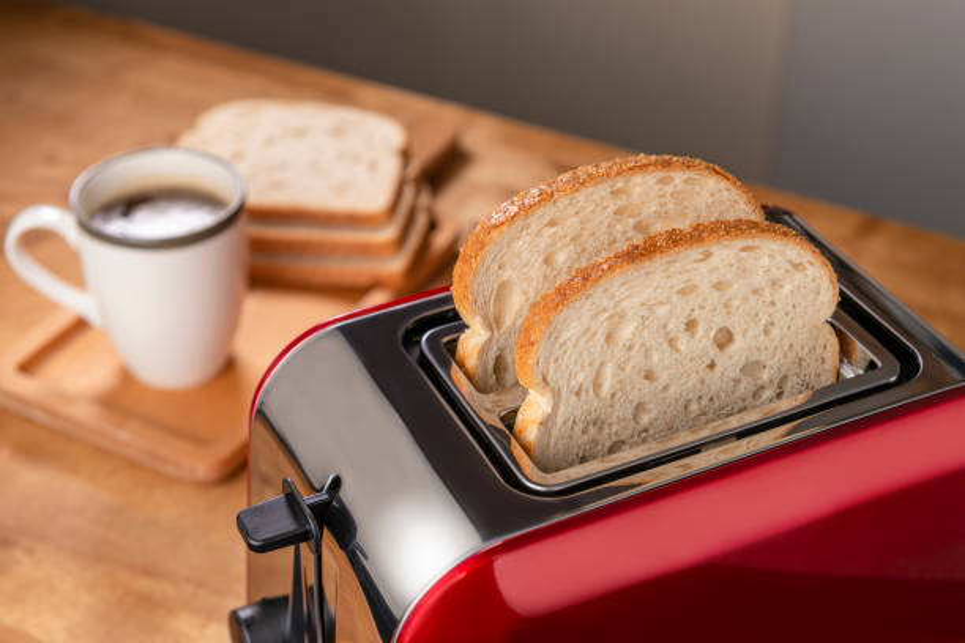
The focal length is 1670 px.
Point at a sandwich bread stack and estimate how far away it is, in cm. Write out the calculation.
Location: (325, 191)
Edges: (205, 112), (435, 263)
Size in pixels = √((435 - 205)² + (263 - 112)²) = 275 px
Actual size ≈ 14.6 cm
Distance from the camera = focal length · actual size / size in pixels = 1670 · 14.6 / 275 = 88.7 cm
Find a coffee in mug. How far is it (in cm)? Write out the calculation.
Location: (156, 215)
Edges: (90, 221), (224, 207)
Size in pixels = √((224 - 90)² + (221 - 207)²) = 135 px
Actual size ≈ 6.2 cm
Distance from the camera = focal length · actual size / size in pixels = 1670 · 6.2 / 135 = 76.7 cm
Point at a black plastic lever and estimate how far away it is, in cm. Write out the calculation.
Location: (284, 519)
Edges: (243, 538), (338, 490)
Size in pixels = √((338 - 243)² + (538 - 490)²) = 106 px
Actual size ≈ 3.4 cm
Distance from the camera = focal length · actual size / size in pixels = 1670 · 3.4 / 106 = 53.6 cm
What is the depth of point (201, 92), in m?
1.034
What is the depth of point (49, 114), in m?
1.005
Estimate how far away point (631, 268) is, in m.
0.538
